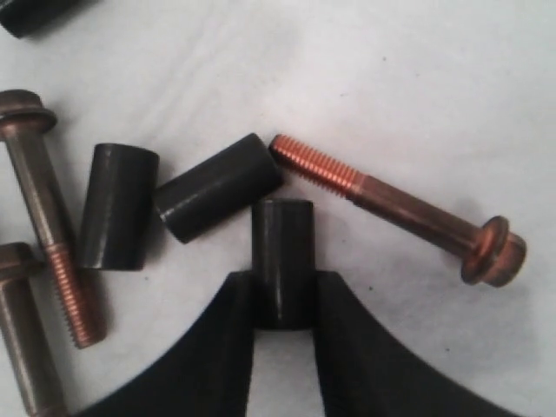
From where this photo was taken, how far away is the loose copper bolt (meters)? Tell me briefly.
It's roughly 0.110 metres from the lens.
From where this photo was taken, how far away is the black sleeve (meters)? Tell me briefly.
It's roughly 0.108 metres from the lens.
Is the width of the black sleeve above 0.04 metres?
nope
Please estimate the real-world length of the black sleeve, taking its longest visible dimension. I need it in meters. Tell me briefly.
It measures roughly 0.032 metres.
